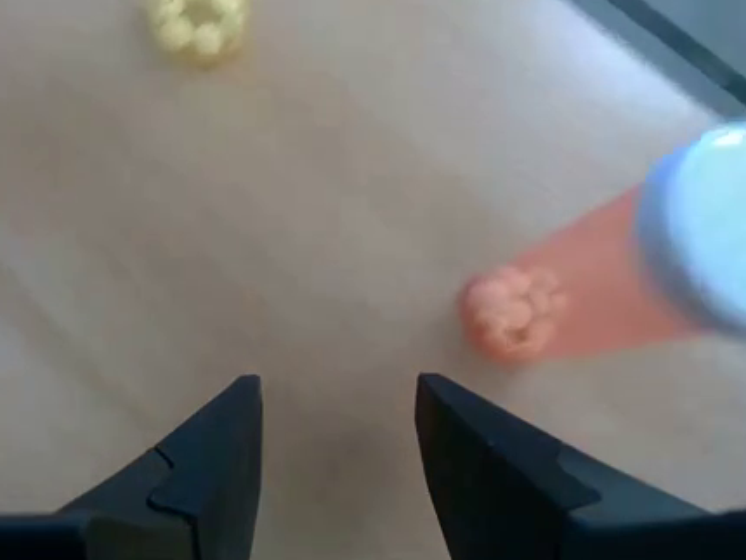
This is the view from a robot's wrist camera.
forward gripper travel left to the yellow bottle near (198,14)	1.7 inches.
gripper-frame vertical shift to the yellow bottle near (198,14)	2.8 inches up.
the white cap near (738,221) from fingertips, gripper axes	1.7 inches to the right / 1.6 inches up / 1.2 inches back.
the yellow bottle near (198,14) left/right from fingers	1.3 inches to the left.
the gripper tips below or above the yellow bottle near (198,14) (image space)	Below.
